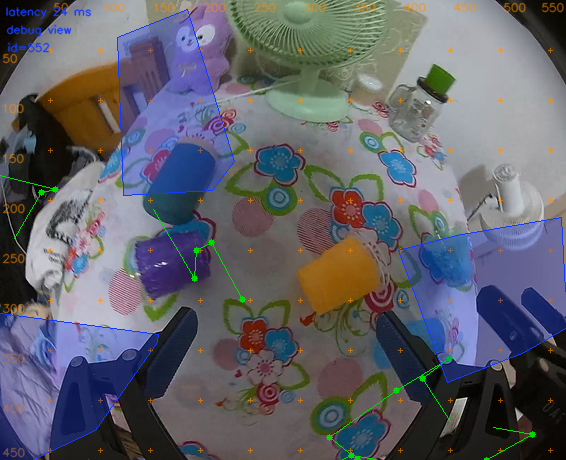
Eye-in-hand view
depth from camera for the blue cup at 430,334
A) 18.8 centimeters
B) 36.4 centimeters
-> A) 18.8 centimeters
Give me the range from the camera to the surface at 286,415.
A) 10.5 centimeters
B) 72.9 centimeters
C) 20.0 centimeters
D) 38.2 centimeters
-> C) 20.0 centimeters
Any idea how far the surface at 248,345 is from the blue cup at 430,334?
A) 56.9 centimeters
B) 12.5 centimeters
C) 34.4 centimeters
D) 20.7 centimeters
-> D) 20.7 centimeters
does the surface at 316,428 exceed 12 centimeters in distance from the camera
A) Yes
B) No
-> A) Yes
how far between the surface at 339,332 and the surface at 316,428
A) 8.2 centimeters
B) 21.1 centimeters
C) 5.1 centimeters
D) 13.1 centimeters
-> D) 13.1 centimeters
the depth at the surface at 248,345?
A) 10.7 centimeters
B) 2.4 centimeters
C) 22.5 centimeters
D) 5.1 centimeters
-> C) 22.5 centimeters
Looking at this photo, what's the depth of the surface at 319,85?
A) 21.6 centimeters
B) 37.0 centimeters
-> B) 37.0 centimeters
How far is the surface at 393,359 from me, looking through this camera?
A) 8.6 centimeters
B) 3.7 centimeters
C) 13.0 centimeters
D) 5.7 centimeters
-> A) 8.6 centimeters
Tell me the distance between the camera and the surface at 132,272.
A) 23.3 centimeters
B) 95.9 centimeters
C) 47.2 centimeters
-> A) 23.3 centimeters
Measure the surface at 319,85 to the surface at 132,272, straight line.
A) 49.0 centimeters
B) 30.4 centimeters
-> A) 49.0 centimeters
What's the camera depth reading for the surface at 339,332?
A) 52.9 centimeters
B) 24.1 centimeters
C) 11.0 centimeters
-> B) 24.1 centimeters
